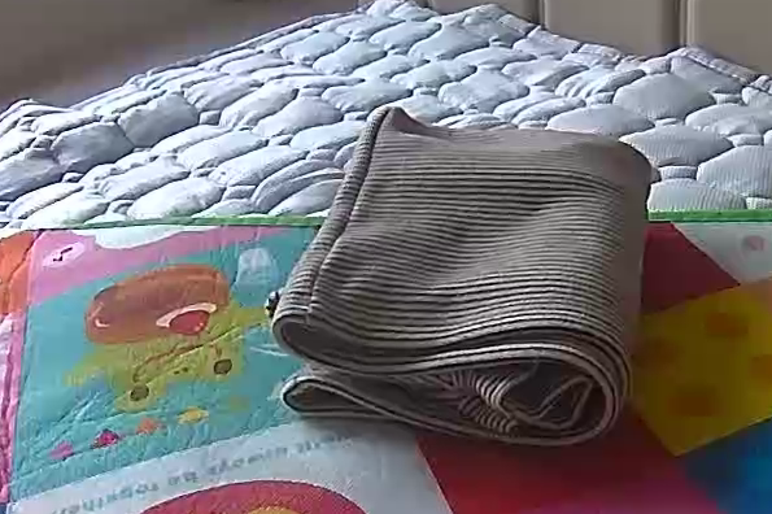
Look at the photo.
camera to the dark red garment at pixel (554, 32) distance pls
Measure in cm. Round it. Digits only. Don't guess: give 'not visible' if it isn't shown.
not visible
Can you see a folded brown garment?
yes
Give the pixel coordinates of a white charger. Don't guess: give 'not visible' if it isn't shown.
not visible
